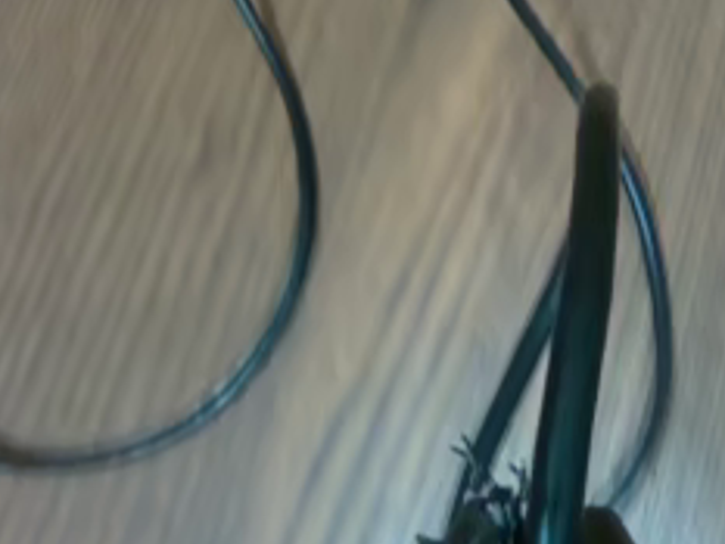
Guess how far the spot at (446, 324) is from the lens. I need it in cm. The camera is separated from the spot at (446, 324) by 31.0cm.
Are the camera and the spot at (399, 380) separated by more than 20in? no
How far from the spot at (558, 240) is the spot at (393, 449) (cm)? The estimated distance from the spot at (558, 240) to the spot at (393, 449) is 7.9cm.
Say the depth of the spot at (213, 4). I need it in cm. Seen from the camera, the spot at (213, 4) lies at a depth of 37.3cm.
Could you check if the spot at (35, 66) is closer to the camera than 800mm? yes
